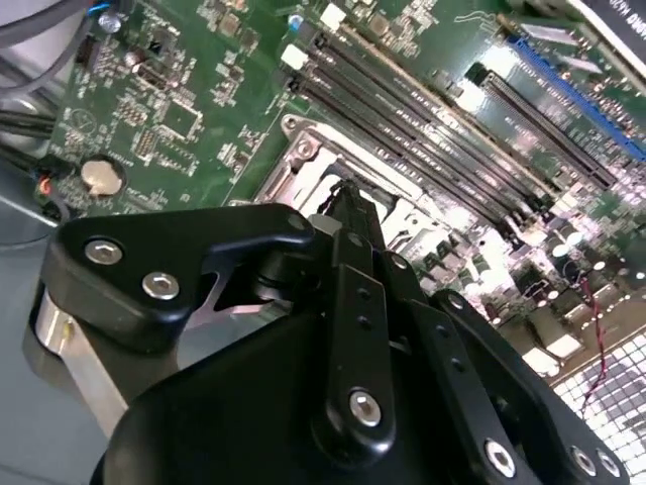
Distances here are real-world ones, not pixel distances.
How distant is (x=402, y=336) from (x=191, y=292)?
0.171 ft

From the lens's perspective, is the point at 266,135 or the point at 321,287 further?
the point at 266,135

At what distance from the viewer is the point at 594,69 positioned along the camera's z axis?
0.127 meters

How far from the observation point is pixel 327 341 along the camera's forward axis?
78 mm

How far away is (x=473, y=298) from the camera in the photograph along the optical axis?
25.1 cm

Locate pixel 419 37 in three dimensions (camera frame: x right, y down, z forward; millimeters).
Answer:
(43, -88, 173)

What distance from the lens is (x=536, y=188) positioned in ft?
0.669

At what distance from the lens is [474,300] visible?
0.828 ft

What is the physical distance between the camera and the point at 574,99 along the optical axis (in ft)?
0.591

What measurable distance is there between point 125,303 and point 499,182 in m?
0.189

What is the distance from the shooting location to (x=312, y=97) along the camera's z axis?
183mm

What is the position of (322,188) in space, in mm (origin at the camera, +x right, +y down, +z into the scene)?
(0, -26, 205)

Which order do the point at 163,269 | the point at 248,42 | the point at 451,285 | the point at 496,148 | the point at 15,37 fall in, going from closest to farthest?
the point at 163,269
the point at 15,37
the point at 248,42
the point at 496,148
the point at 451,285

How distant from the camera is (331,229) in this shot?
5.29 inches

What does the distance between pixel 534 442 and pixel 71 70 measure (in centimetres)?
22.8

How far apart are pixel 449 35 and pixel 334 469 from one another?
0.175 meters

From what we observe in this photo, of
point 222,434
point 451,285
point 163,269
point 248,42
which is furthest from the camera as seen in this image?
point 451,285

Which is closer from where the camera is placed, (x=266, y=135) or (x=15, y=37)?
(x=15, y=37)

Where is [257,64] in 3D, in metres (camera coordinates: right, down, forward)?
(-0.029, -0.079, 0.181)

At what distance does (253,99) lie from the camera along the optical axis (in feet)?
0.622

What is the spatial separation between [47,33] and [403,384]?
222mm

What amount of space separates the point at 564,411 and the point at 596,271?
6.93 inches

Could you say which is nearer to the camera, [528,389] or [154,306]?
[154,306]
